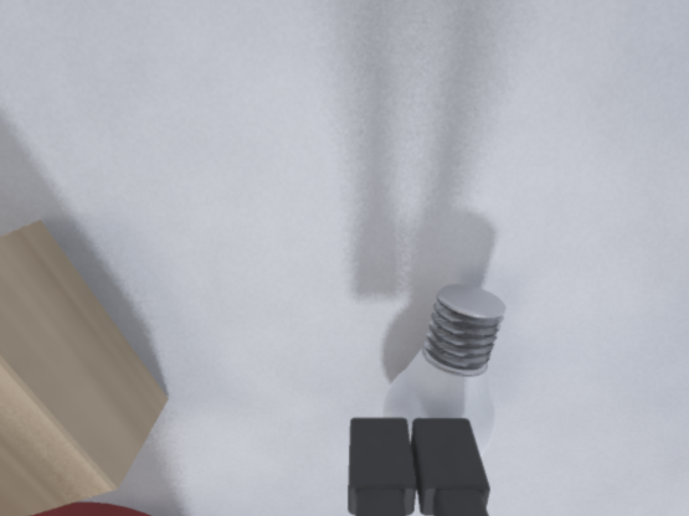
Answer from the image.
Question: Along the approach axis only, how far from the fingertips to the bulb? No need to be exact.
Answer: 8 mm

Question: Quick one: lateral offset from the jaws to the block? No need to be exact.
Answer: Left: 67 mm

Question: Fingertips: closer than 200 mm to pixel (31, 8)?
Answer: Yes

Question: You're looking through the wrist camera. How would you move to aim straight at the bulb? No need to be exact.
Answer: Right: 9 mm / up: 10 mm

Question: What's the approach-axis offset to pixel (363, 248) from the fingertips? No need to be exact.
Answer: 26 mm

Question: How far is pixel (217, 36) from my fingertips? No need to be exact.
Answer: 79 mm

Question: How far is pixel (363, 248) displaced sideways from the gripper fingers? No need to be exact.
Answer: Left: 9 mm

Question: What vertical jog, in the gripper's own frame, puts the fingertips in line with the block? No need to be exact.
Answer: Up: 14 mm

